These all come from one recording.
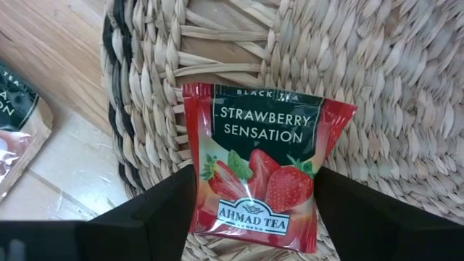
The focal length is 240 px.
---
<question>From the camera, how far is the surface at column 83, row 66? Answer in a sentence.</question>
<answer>The surface at column 83, row 66 sits about 12.3 centimetres away.</answer>
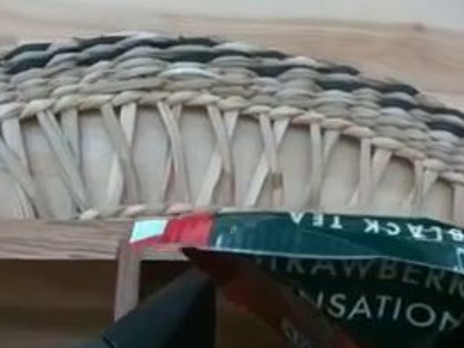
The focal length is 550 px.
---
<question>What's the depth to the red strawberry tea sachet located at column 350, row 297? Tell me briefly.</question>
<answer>About 7.9 centimetres from the camera.</answer>
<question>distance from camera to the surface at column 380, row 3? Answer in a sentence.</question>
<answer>That's 21.9 centimetres.</answer>
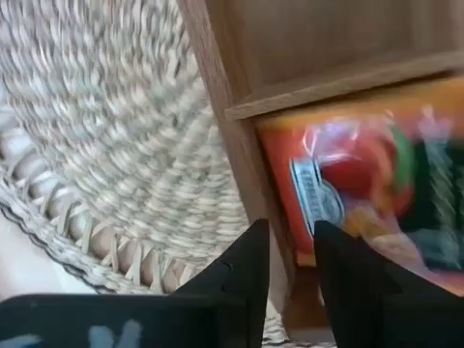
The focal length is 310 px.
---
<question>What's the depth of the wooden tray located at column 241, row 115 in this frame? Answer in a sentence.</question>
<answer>That's 11.2 centimetres.</answer>
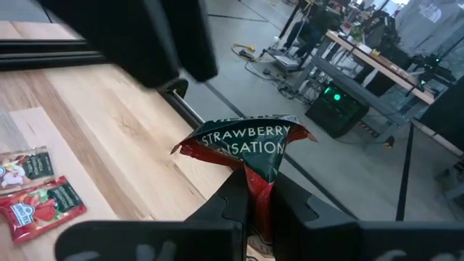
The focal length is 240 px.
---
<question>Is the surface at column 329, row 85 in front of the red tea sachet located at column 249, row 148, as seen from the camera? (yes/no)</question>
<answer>No.</answer>
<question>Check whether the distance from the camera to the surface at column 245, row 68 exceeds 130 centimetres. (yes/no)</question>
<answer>Yes.</answer>
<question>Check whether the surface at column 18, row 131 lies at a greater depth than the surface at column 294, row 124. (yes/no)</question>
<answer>Yes.</answer>
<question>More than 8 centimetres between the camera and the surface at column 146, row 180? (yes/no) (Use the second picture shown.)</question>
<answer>Yes.</answer>
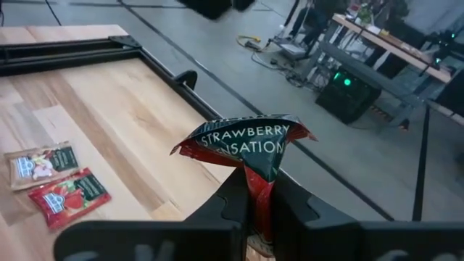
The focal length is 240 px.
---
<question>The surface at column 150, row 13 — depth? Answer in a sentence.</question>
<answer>The camera is 295.9 centimetres from the surface at column 150, row 13.</answer>
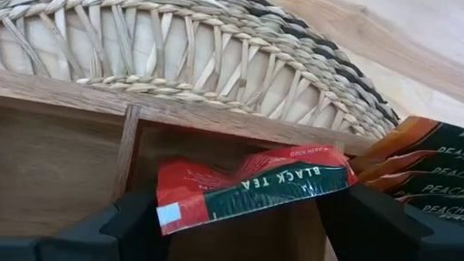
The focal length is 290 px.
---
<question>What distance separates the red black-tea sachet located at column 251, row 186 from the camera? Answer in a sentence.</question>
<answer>It's roughly 7.3 centimetres from the lens.</answer>
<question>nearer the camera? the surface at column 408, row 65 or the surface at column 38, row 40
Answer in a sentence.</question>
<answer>It looks like the surface at column 38, row 40 is nearer.</answer>
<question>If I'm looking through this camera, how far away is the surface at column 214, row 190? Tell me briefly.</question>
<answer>Looks like 7.2 centimetres.</answer>
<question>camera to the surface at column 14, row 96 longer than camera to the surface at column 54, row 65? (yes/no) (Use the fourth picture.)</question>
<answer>No.</answer>
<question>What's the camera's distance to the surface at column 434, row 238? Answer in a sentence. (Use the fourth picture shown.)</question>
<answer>The camera is 3.6 centimetres from the surface at column 434, row 238.</answer>
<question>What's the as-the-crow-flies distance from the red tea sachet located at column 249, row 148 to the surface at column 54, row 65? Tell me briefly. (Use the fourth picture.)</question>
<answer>About 55.8 centimetres.</answer>
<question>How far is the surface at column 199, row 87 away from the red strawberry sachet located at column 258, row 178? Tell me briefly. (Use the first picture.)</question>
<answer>Straight line: 4.0 centimetres.</answer>
